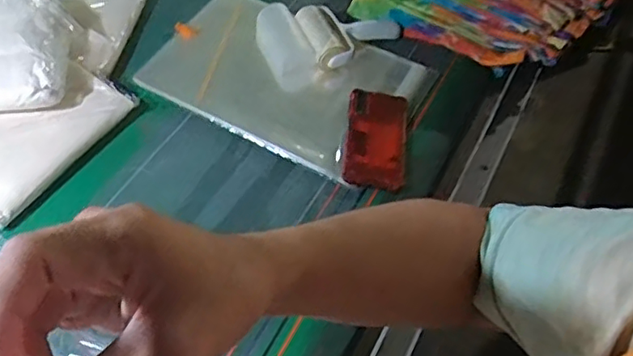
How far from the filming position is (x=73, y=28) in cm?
79.6

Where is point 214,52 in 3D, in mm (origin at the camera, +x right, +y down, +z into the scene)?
(-150, -186, 850)

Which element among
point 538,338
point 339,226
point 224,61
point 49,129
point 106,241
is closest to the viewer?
point 106,241

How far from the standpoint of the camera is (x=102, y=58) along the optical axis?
81.4 cm

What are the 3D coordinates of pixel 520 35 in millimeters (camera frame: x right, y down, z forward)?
(300, -211, 897)

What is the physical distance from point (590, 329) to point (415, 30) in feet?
2.239

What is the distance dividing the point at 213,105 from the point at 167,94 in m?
0.075

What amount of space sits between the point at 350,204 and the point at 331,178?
1.61 inches

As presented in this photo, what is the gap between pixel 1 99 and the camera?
70.4 centimetres

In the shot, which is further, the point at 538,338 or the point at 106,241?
the point at 538,338

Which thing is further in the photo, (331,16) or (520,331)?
(331,16)

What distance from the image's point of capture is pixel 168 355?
0.211 meters

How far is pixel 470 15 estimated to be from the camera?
2.999 ft

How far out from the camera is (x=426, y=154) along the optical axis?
2.663 feet

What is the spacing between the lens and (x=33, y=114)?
0.729 metres

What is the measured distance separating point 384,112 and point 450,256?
0.441 meters

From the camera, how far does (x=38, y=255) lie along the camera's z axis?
18.2 cm

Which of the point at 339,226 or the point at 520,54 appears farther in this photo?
the point at 520,54

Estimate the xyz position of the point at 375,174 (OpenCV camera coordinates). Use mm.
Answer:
(73, -4, 742)

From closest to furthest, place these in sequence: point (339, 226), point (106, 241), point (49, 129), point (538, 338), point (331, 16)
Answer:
point (106, 241) → point (339, 226) → point (538, 338) → point (49, 129) → point (331, 16)

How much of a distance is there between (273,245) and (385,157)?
506 millimetres

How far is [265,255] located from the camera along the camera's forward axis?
27.5 centimetres
